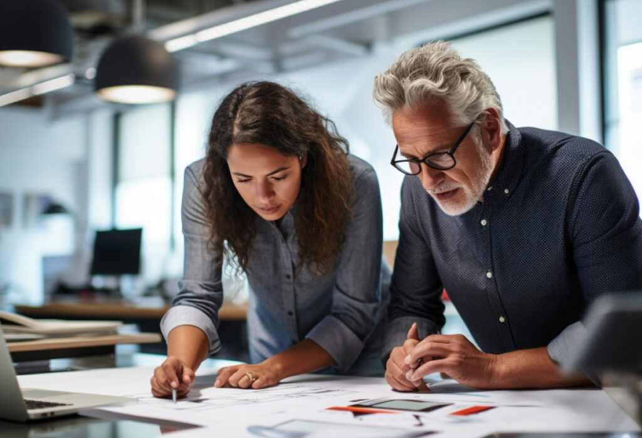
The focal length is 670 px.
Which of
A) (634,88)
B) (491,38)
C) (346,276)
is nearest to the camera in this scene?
(346,276)

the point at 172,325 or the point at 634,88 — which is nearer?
the point at 172,325

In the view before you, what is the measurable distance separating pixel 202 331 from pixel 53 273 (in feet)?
18.3

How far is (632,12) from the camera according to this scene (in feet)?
16.8

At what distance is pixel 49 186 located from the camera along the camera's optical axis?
9289 millimetres

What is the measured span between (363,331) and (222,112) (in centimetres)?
62

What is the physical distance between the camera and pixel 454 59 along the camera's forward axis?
54.6 inches

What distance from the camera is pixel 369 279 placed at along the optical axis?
160cm

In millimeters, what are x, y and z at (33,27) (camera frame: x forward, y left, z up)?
(2775, 1191, 793)

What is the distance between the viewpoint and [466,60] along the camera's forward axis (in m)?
1.41

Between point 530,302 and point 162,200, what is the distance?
7.86m

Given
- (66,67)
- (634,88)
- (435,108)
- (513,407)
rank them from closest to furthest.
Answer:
(513,407)
(435,108)
(634,88)
(66,67)

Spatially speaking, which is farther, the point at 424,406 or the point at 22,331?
the point at 22,331

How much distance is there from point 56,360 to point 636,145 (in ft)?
14.8

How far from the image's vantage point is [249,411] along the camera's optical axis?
1.06m

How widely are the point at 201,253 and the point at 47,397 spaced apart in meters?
0.59

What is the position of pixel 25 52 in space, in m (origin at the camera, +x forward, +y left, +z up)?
(3.27, 1.44, 0.81)

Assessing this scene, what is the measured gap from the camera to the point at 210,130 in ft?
5.41

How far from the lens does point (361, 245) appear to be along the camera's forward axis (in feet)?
5.24

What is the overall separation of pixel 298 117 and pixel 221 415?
77 centimetres

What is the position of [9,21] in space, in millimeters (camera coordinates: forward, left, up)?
(2729, 1267, 805)

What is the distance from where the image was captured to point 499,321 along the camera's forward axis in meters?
1.50
